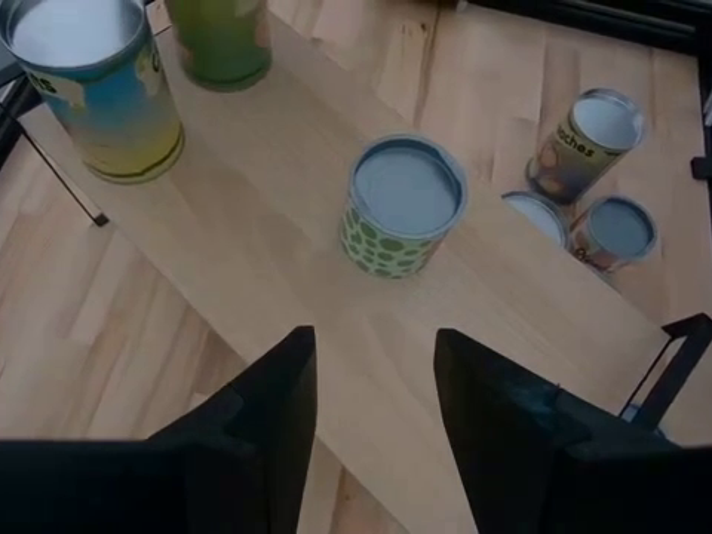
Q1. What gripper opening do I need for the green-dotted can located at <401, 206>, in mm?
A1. about 59 millimeters

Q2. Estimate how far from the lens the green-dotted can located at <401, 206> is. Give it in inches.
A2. about 10 inches

